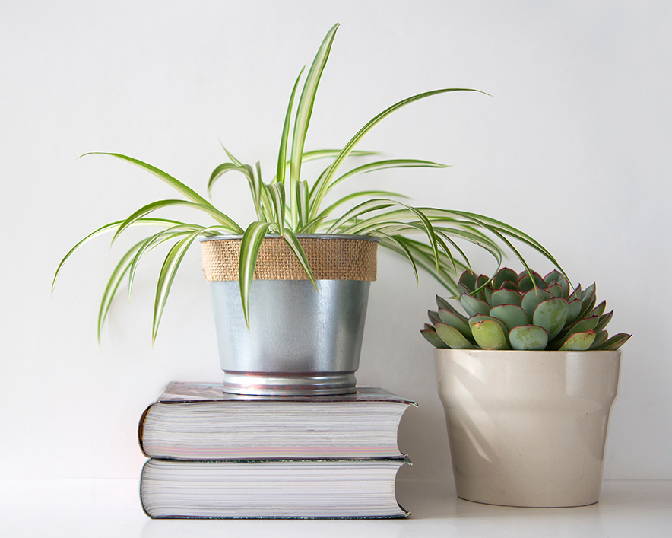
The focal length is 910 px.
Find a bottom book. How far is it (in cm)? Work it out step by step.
Pixel: (272, 490)
Endpoints: (140, 490), (393, 488)
Apparent size = √((393 - 140)² + (490 - 488)²) = 253 px
True size ≈ 16.8 cm
Depth = focal length × true size / apparent size = 910 × 16.8 / 253 = 60.4 cm
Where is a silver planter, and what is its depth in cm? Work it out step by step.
Pixel: (290, 335)
Endpoints: (217, 340), (363, 331)
Apparent size = √((363 - 217)² + (340 - 331)²) = 146 px
True size ≈ 10.2 cm
Depth = focal length × true size / apparent size = 910 × 10.2 / 146 = 63.6 cm
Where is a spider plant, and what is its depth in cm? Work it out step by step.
Pixel: (310, 207)
Endpoints: (71, 249), (530, 237)
Apparent size = √((530 - 71)² + (249 - 237)²) = 459 px
True size ≈ 34.3 cm
Depth = focal length × true size / apparent size = 910 × 34.3 / 459 = 68.0 cm
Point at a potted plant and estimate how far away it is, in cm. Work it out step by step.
Pixel: (299, 253)
Endpoints: (101, 313), (530, 237)
Apparent size = √((530 - 101)² + (313 - 237)²) = 436 px
True size ≈ 31.0 cm
Depth = focal length × true size / apparent size = 910 × 31.0 / 436 = 64.7 cm
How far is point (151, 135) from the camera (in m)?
0.759
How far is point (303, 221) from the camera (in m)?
0.661
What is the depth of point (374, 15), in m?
0.779
